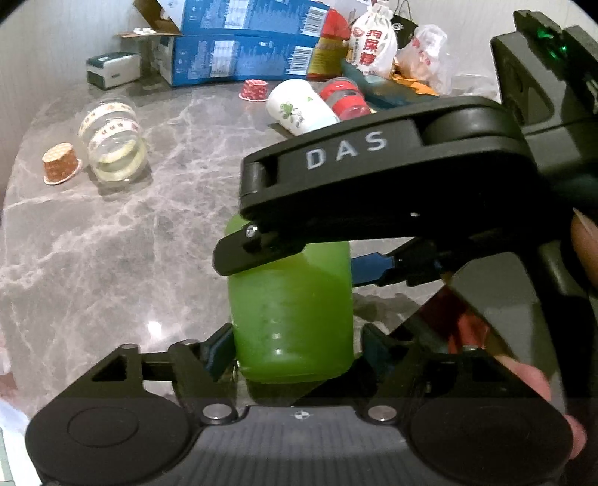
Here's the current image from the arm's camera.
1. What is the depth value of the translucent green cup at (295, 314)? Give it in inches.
Roughly 4.5 in from the viewpoint.
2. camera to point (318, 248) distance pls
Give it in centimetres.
Roughly 12.2 cm from the viewpoint.
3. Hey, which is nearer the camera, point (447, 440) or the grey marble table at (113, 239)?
Point (447, 440) is in front.
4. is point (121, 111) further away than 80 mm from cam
Yes.
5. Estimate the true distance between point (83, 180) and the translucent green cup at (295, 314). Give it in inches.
It comes to 10.2 in.
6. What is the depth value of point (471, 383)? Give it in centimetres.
6.4 cm, roughly.
